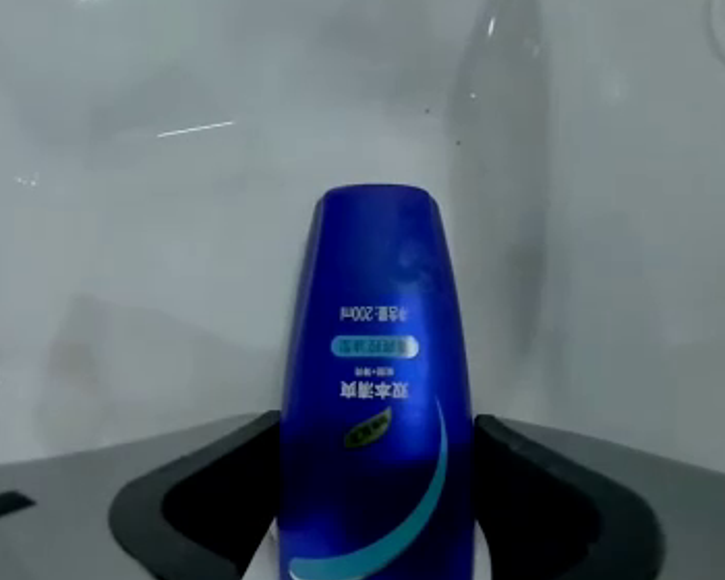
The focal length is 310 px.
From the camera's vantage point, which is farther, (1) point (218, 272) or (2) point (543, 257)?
(1) point (218, 272)

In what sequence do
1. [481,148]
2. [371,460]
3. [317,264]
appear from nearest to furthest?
1. [371,460]
2. [317,264]
3. [481,148]

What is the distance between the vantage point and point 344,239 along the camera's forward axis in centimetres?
9.0

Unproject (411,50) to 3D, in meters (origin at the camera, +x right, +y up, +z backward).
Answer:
(0.020, 0.102, -0.112)

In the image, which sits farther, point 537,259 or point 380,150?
point 380,150

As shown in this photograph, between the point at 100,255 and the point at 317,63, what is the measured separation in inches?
4.97

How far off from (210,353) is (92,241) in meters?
0.08

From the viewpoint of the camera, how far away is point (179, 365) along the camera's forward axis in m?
0.11

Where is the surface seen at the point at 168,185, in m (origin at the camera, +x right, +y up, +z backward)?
(-0.084, 0.044, -0.120)

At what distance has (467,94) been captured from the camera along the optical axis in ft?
0.38

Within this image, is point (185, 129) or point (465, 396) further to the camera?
point (185, 129)

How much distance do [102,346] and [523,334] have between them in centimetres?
16.0

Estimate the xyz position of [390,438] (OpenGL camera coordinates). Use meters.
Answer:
(0.006, -0.035, -0.070)

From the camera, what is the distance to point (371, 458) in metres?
0.07

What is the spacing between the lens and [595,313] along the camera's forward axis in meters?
0.08

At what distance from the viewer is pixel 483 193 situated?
11.1 cm

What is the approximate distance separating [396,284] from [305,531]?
6.5 centimetres

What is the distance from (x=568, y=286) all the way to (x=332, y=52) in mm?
132

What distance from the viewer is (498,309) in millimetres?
102

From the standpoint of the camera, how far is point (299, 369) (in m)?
0.08

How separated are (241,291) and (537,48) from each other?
0.468ft

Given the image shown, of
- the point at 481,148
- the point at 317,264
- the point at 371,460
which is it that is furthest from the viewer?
the point at 481,148

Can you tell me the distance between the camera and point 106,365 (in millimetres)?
108
